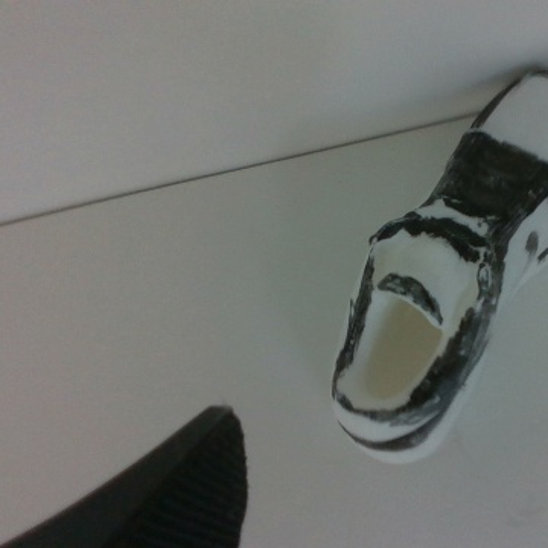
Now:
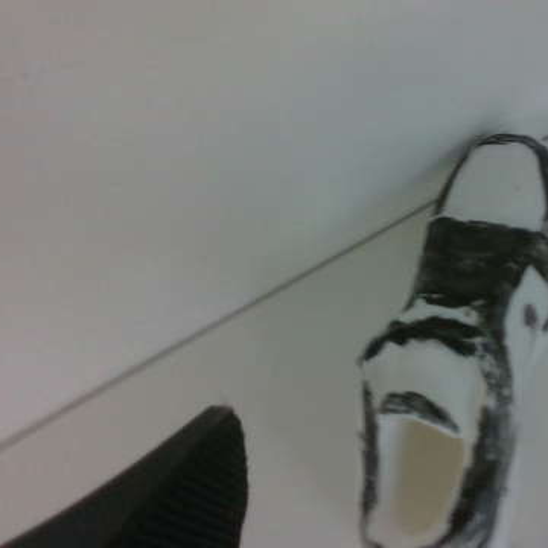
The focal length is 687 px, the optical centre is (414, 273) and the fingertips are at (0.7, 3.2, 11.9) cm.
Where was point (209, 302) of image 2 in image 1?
[237, 147]
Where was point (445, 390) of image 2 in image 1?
[441, 284]
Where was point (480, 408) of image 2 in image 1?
[467, 309]
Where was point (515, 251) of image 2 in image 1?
[537, 182]
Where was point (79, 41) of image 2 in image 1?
out of view
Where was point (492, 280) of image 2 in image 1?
[509, 202]
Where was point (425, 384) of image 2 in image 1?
[425, 274]
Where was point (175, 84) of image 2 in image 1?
out of view
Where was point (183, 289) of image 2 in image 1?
[217, 128]
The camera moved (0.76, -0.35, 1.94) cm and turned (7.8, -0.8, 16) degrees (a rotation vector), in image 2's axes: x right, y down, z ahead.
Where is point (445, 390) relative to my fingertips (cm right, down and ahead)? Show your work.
Match in image 1: (441, 284)
Lens distortion: small
With the camera's turn undone = (441, 284) rotated by (-7.8, 0.8, -16) degrees = (466, 368)
Shift in y = 368 − 390 = -22 px
Pixels from centre = 368 − 273 = 95 px
Depth = (focal length × move down − pixels from centre × move ahead) ÷ shift = (687 × (-0.35) − 95 × 1.94) ÷ (-22) = (-240.45 − 184.3) ÷ (-22) = -424.75 ÷ (-22) = 19.3 cm
Right of the camera = (x − centre x) × depth ÷ focal length = (445 − 414) × 19.3 ÷ 687 = 0.9 cm
Down from the camera = (y − centre y) × depth ÷ focal length = (390 − 273) × 19.3 ÷ 687 = 3.3 cm
From the fingertips = (right, down, depth) − fingertips = (0.9, 3.3, 19.3) − (0.7, 3.2, 11.9) = (0.2, 0.1, 7.4) cm
Between the fingers? no
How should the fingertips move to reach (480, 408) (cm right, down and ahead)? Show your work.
Match in image 1: (467, 309)
Lens distortion: small
With the camera's turn undone = (467, 309) rotated by (-7.8, 0.8, -16) degrees = (499, 385)
Shift in y = 385 − 408 = -23 px
Pixels from centre = 385 − 273 = 112 px
Depth = (focal length × move down − pixels from centre × move ahead) ÷ shift = (687 × (-0.35) − 112 × 1.94) ÷ (-23) = (-240.45 − 217.28) ÷ (-23) = -457.73 ÷ (-23) = 19.9 cm
Right of the camera = (x − centre x) × depth ÷ focal length = (480 − 414) × 19.9 ÷ 687 = 1.9 cm
Down from the camera = (y − centre y) × depth ÷ focal length = (408 − 273) × 19.9 ÷ 687 = 3.9 cm
From the fingertips = (right, down, depth) − fingertips = (1.9, 3.9, 19.9) − (0.7, 3.2, 11.9) = (1.2, 0.7, 8.0) cm
Between the fingers? no
